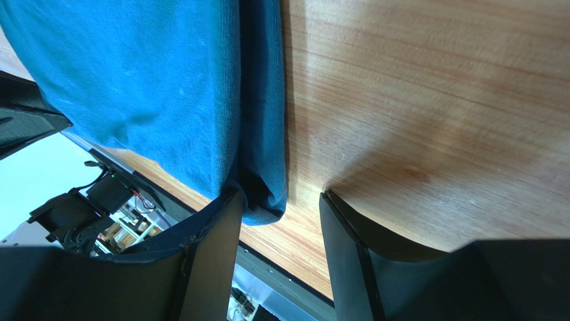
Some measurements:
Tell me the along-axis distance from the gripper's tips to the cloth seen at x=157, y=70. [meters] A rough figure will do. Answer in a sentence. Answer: For the fingertips to be even with the cloth seen at x=157, y=70, the arm must advance 0.04 m.
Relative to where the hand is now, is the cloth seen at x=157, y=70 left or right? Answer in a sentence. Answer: With respect to the fingers, the cloth seen at x=157, y=70 is located on the left.
